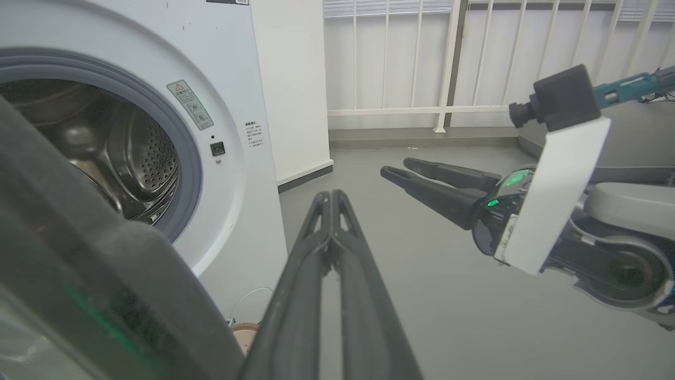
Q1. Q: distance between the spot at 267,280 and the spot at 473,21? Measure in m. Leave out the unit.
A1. 1.86

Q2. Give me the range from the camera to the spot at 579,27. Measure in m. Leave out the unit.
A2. 1.48

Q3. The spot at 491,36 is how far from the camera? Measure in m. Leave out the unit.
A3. 1.60

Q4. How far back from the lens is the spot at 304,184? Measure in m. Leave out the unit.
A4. 1.32

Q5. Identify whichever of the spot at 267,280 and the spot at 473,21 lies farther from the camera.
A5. spot at 473,21

